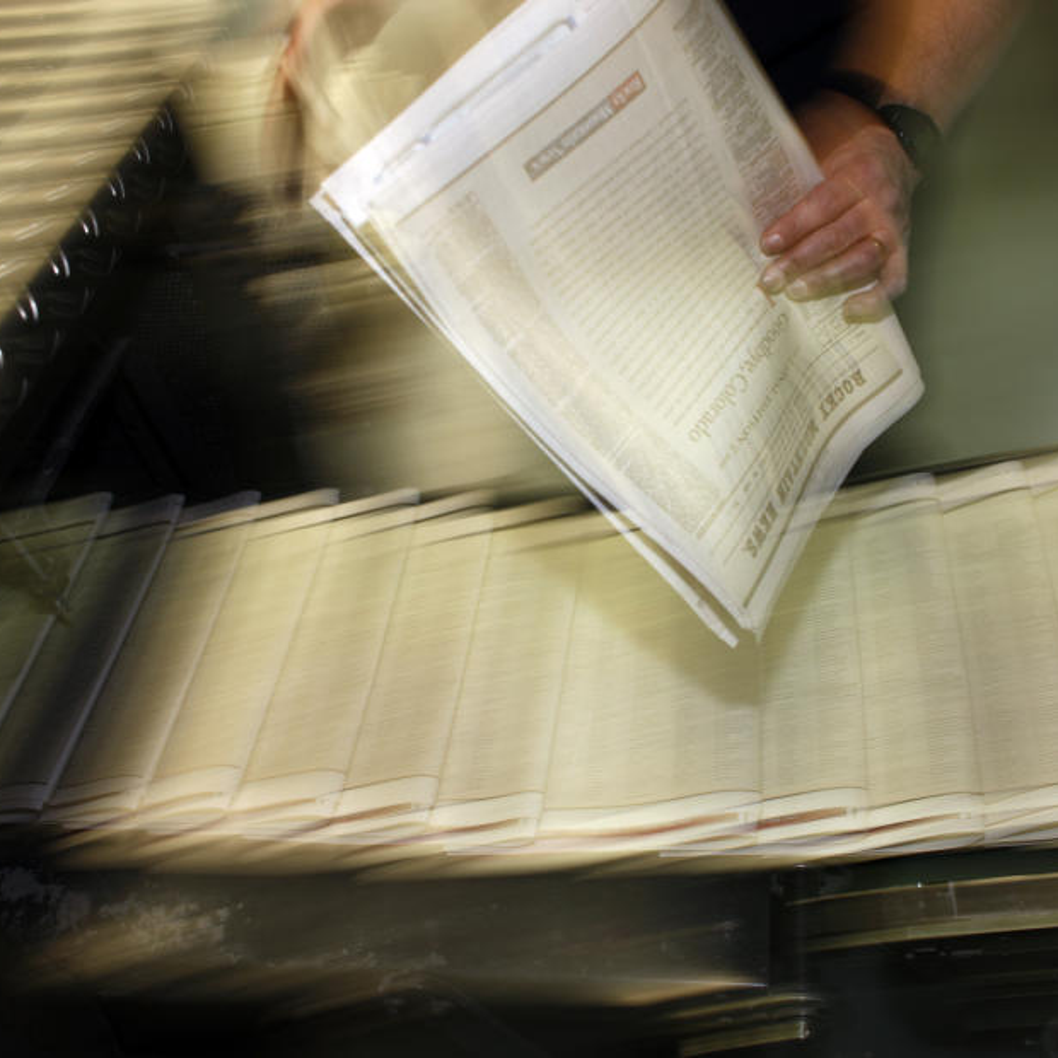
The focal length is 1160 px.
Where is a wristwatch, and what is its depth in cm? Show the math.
Location: (891, 115)
Opposite edges: (830, 70), (935, 152)
Apparent size = √((935 − 830)² + (152 − 70)²) = 133 px
Physical size ≈ 6.8 cm
Distance from the camera = focal length × physical size / apparent size = 1160 × 6.8 / 133 = 59.3 cm
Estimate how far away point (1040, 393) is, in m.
0.56
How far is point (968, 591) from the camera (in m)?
0.46
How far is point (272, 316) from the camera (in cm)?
56.2
